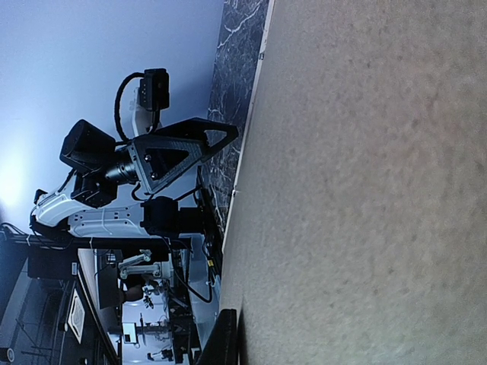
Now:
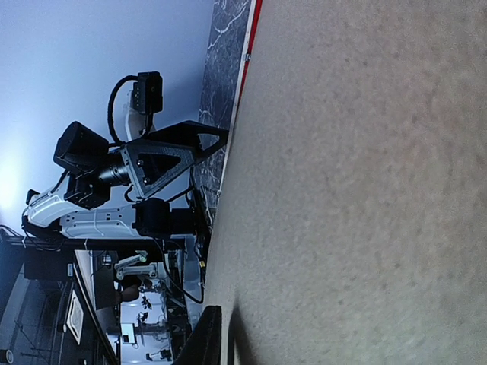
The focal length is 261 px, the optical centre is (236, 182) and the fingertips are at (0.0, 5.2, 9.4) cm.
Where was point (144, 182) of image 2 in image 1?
[151, 177]
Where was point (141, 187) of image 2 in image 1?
[148, 182]
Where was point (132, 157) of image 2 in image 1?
[140, 152]
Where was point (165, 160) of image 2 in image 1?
[173, 154]
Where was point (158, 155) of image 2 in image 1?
[166, 150]
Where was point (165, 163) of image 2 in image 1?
[173, 158]
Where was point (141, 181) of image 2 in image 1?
[148, 176]
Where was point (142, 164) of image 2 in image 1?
[150, 159]
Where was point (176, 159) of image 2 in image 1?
[184, 153]
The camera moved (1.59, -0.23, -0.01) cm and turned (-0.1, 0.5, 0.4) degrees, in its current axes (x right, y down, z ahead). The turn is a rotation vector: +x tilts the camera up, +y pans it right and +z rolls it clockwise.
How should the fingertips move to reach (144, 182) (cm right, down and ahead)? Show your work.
In image 1: (151, 177)
Lens distortion: too large to triangulate
Estimated depth ≈ 27.6 cm
Right of the camera ≈ -10.2 cm
Down from the camera ≈ -0.1 cm
From the fingertips = (right, down, depth) − fingertips = (-10.2, -0.1, 27.6) − (0.0, 5.2, 9.4) = (-10.2, -5.3, 18.2) cm
Would closing now pinch that exact spot? no
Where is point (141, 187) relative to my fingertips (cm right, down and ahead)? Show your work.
In image 1: (148, 182)
Lens distortion: too large to triangulate
Estimated depth ≈ 27.7 cm
Right of the camera ≈ -10.6 cm
Down from the camera ≈ 0.5 cm
From the fingertips = (right, down, depth) − fingertips = (-10.6, 0.5, 27.7) − (0.0, 5.2, 9.4) = (-10.6, -4.7, 18.3) cm
Would closing now pinch that exact spot? no
